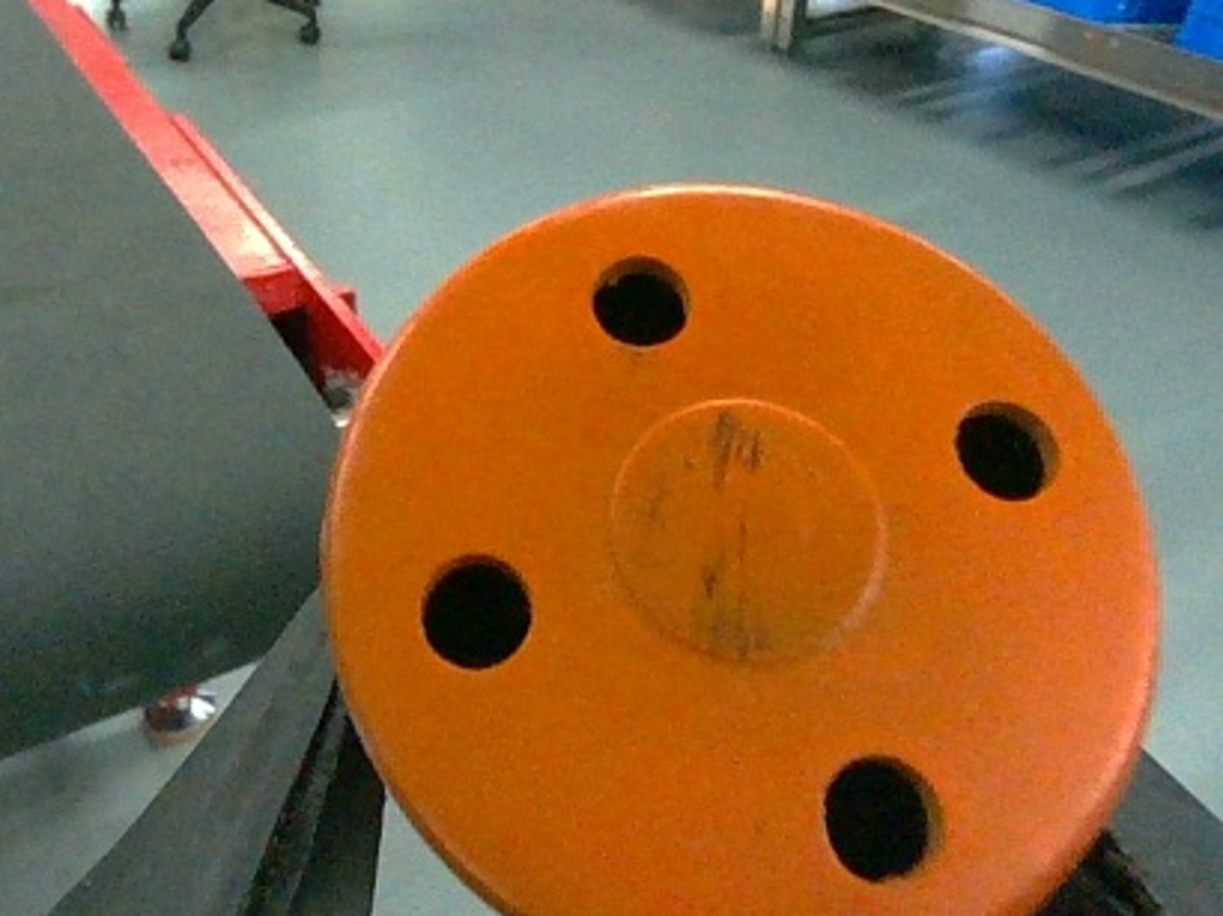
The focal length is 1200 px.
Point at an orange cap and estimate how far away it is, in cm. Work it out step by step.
Location: (744, 577)
Edge pixels: (329, 595), (1155, 595)
Apparent size = 1155 - 329 = 826 px
Actual size: about 4.5 cm
Distance = focal length * actual size / apparent size = 1200 * 4.5 / 826 = 6.5 cm
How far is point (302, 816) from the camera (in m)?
0.069
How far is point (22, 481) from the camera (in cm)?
44.8
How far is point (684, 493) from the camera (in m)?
0.065
